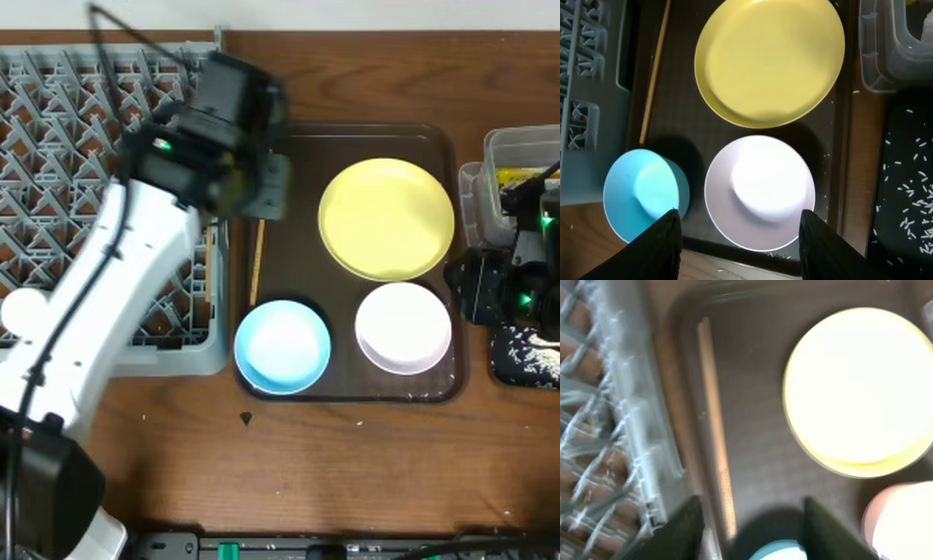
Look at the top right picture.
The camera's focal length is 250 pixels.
Q1. How far would I have to move to get from the spot at pixel <891, 221> to the white bowl located at <759, 190> in a straight line in centimetres? Just the number.
A1. 14.2

Q2. Check: the white bowl located at <759, 190> nearer than 70 centimeters to camera?
A2. yes

Q3. How far do you reckon the spot at pixel <755, 247> is from the spot at pixel <924, 207> in centimetres? Just the number.
A3. 17.5

Q4. distance camera the spot at pixel <755, 247>
(Unit: centimetres) Just the number.
A4. 26.7

Q5. So which is further, the spot at pixel <924, 207> or the spot at pixel <732, 266>?
A5. spot at pixel <732, 266>

Q6. Does the camera see the spot at pixel <697, 244> at a greater distance than the spot at pixel <891, 221>?
A6. yes

Q7. I'd like the distance from the camera to the spot at pixel <771, 163>. (Unit: centimetres) Just the number.
A7. 30.2

Q8. How far apart, point to point, are the spot at pixel <732, 266> and the spot at pixel <697, 244> in centimetres? Just the number.
A8. 5.3

